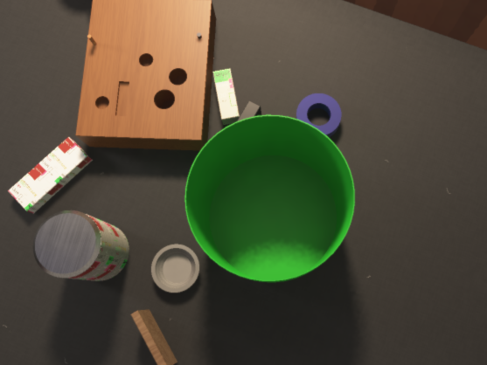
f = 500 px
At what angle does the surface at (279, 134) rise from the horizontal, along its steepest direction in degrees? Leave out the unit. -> 89
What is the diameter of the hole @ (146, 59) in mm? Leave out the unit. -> 19
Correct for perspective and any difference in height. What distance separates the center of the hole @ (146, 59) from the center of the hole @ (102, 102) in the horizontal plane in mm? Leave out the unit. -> 79
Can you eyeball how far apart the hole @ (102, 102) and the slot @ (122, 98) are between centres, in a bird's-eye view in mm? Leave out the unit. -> 26
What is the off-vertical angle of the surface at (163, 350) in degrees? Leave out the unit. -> 1
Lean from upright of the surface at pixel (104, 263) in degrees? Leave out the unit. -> 0
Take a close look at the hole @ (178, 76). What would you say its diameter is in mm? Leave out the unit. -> 24
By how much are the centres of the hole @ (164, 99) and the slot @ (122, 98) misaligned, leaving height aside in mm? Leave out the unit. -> 54
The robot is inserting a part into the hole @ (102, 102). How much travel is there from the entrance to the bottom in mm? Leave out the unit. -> 10
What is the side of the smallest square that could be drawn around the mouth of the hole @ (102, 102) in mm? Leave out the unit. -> 18
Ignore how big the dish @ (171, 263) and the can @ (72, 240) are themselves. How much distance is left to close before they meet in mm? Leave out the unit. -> 35
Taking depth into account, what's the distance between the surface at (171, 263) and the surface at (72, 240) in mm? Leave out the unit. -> 137
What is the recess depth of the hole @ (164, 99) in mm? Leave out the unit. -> 36
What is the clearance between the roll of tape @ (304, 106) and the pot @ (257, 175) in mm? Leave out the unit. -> 34
